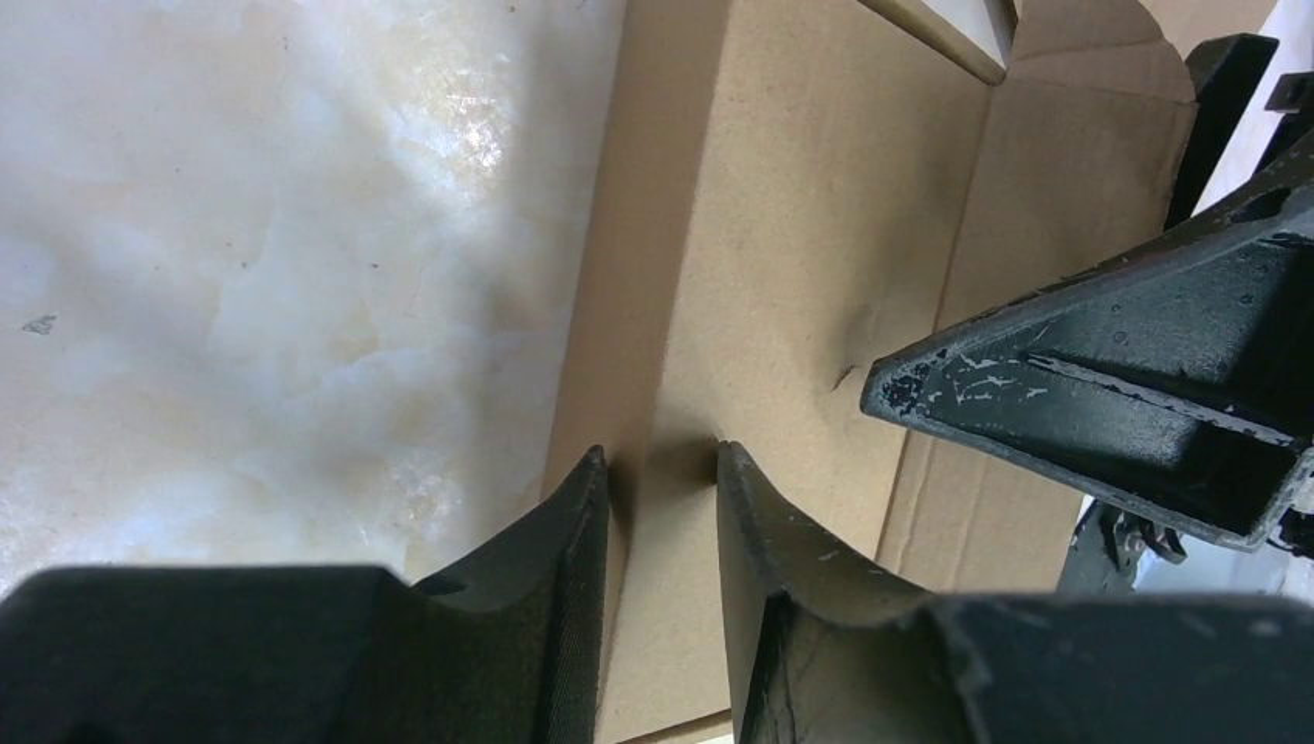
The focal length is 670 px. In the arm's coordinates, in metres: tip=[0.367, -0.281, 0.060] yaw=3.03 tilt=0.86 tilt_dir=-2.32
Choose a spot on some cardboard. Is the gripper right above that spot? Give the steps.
Cardboard: pixel (846, 194)
Spot straight below the gripper: (668, 458)
Gap right in the picture: about 0.047 m
Gap up in the picture: about 0.059 m
Picture right, in the arm's axes = (cos(yaw), sin(yaw)) = (cos(3.03), sin(3.03)) = (-0.994, 0.111)
Picture up, in the arm's axes = (-sin(yaw), cos(yaw)) = (-0.111, -0.994)
Move = gap right * picture right + gap up * picture up = 0.047 * (-0.994, 0.111) + 0.059 * (-0.111, -0.994) = (-0.053, -0.053) m
New position = tip + move = (0.367, -0.281) + (-0.053, -0.053) = (0.314, -0.334) m
Length of the move = sqrt((-0.053)^2 + (-0.053)^2) = 0.075 m
Lined up (within 0.02 m)? 0.075 >= 0.02, so no
